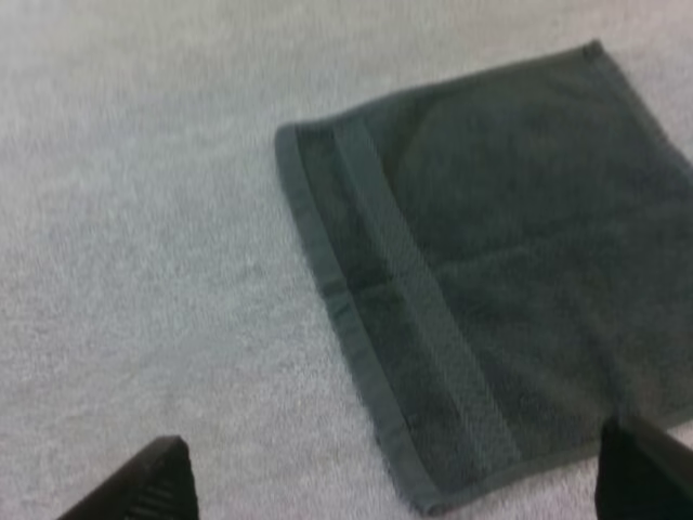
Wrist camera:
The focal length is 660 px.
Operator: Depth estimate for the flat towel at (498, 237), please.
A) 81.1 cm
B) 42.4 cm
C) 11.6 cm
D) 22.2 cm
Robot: B
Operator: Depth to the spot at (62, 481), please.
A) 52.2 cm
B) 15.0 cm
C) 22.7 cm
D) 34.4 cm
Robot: D
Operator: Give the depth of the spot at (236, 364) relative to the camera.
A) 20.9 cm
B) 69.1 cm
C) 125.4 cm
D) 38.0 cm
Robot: D
